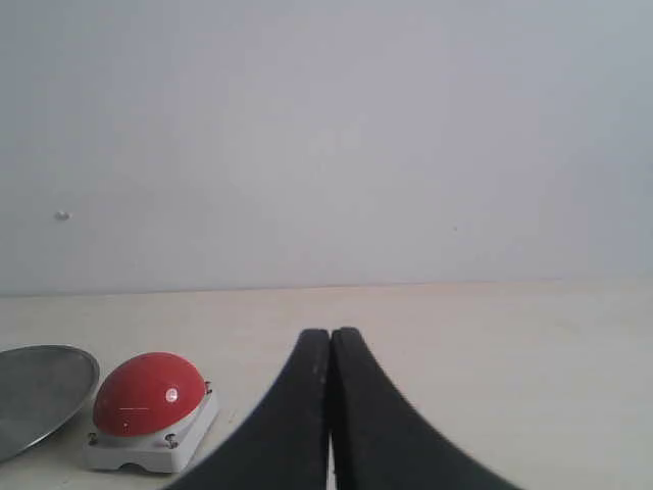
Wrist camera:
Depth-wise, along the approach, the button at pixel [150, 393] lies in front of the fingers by 0.23 metres.
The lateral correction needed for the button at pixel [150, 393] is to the left.
